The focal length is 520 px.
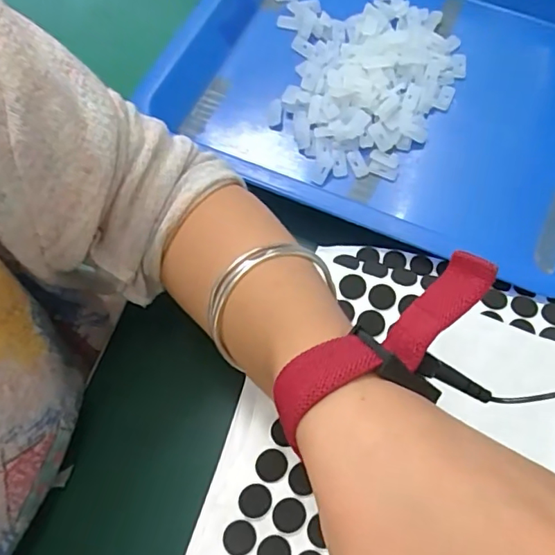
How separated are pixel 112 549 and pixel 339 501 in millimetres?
197

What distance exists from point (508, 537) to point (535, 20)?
0.410 m

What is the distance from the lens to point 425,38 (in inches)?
15.30

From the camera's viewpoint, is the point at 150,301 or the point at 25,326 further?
the point at 150,301

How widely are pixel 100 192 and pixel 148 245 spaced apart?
0.120 ft

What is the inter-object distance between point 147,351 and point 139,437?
0.155ft

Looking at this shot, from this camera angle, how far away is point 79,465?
30.2cm

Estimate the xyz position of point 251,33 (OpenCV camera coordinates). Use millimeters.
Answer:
(-17, -192, 431)

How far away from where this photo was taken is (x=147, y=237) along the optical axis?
0.264 meters

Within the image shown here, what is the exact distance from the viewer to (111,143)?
24.3 cm

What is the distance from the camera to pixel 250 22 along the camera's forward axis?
42.8 centimetres

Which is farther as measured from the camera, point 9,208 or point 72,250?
point 72,250

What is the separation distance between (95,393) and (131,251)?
0.094 m

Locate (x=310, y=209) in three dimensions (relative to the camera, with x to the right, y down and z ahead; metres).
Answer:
(0.022, -0.042, 0.330)

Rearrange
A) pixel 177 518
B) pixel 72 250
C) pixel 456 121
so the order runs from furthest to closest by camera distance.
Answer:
pixel 456 121 > pixel 177 518 > pixel 72 250

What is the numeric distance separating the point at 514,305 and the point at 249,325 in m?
0.146

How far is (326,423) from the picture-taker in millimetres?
144

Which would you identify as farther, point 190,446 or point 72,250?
point 190,446

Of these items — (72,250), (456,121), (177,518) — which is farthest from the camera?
(456,121)

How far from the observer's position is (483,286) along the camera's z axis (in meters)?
0.159

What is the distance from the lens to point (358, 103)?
0.373 metres

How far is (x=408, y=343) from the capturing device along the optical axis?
0.162 metres

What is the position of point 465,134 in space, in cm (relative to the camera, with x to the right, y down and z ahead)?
(13.7, -10.4, 36.8)
